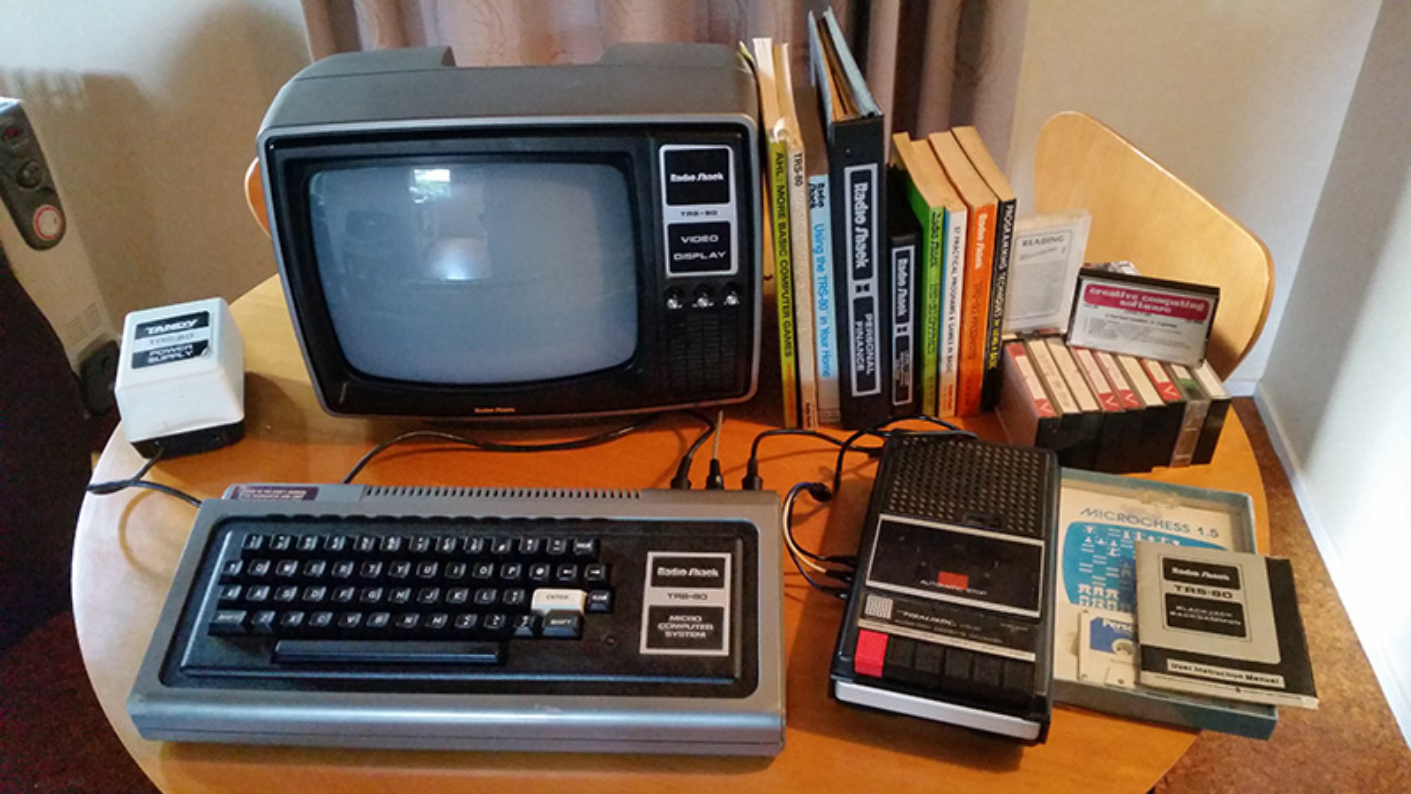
the grey plastic casing at x=477, y=711 camera distance (m): 0.901
direct distance the keyboard key at x=390, y=651–the monitor bezel at x=508, y=149 (m): 0.376
the keyboard key at x=390, y=651 depth (from camera) (m): 0.929
the monitor bezel at x=508, y=149 distance from lens (m): 1.024
the trs-80 keyboard at x=471, y=623 distance from lens (m): 0.942
lens-to-surface at x=1117, y=602 distance (m): 0.973
which nearer the surface at x=1187, y=258 vs the surface at x=394, y=179: surface at x=394, y=179
lens-to-surface at x=134, y=429 distance (m): 1.145
